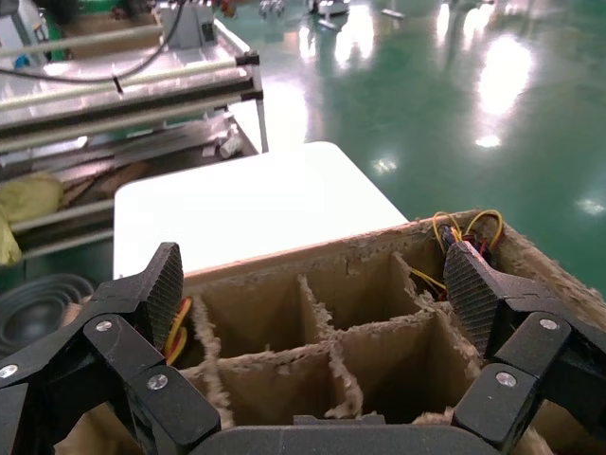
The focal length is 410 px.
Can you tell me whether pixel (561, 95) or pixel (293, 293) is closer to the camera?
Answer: Pixel (293, 293)
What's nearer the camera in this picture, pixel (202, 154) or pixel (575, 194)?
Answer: Pixel (202, 154)
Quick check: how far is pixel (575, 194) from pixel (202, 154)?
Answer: 5.9 ft
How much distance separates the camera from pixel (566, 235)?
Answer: 6.1 ft
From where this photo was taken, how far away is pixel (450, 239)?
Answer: 1.2 ft
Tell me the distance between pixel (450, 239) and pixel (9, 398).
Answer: 1.2 ft
